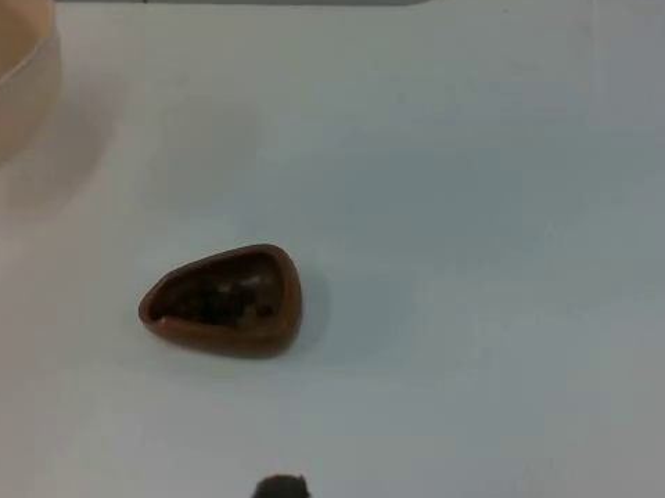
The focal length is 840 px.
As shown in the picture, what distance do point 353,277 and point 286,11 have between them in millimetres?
312

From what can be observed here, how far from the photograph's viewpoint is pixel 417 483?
1.374 ft

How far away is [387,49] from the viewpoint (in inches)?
27.01

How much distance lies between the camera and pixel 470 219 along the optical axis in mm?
546

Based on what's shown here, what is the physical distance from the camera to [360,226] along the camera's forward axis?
550mm

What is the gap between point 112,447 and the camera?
448 mm

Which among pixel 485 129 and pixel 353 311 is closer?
pixel 353 311

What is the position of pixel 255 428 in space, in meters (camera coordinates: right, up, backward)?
(-0.041, -0.097, -0.449)

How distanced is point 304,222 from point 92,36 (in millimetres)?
298

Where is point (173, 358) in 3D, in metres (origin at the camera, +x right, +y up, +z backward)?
(-0.092, -0.064, -0.487)

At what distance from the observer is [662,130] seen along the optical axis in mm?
591

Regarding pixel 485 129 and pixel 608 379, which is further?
pixel 485 129

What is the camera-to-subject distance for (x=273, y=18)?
729mm

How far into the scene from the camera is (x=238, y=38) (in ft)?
2.34

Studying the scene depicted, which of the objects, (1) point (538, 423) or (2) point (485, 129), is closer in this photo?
(1) point (538, 423)

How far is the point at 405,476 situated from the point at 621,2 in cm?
46.9

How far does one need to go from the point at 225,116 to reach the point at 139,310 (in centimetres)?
20.6

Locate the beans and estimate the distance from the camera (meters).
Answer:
(223, 302), 0.496 meters
